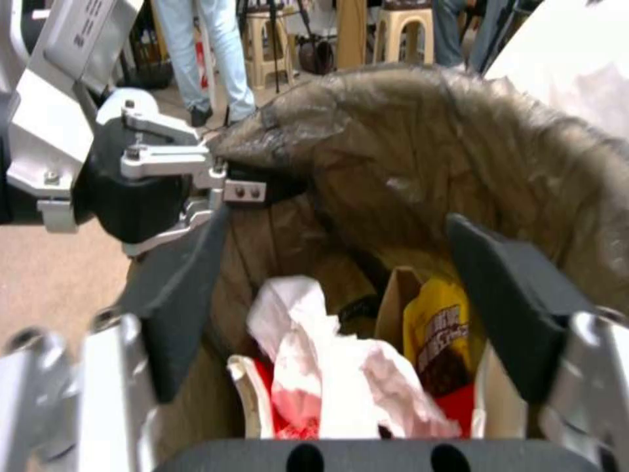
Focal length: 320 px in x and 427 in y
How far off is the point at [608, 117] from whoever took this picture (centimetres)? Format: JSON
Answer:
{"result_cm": 46.7}
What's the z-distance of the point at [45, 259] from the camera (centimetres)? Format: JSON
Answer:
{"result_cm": 102.9}
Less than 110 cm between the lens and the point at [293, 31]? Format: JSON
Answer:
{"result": false}
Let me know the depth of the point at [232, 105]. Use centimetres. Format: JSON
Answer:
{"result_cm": 171.7}
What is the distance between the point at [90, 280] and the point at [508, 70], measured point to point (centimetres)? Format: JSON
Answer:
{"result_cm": 114.9}
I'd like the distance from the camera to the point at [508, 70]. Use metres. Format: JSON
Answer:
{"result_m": 0.615}
